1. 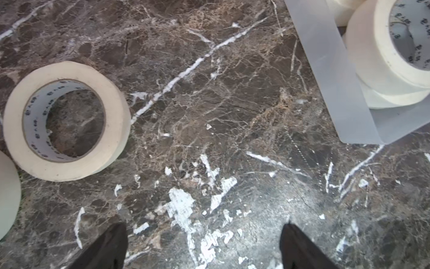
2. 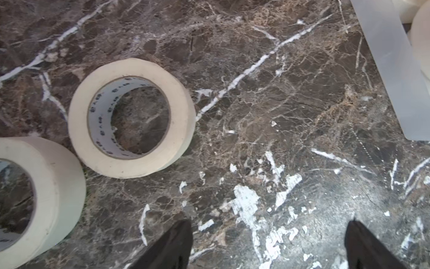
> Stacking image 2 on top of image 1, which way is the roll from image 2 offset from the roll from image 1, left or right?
Right
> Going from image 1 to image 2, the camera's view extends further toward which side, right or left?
Left
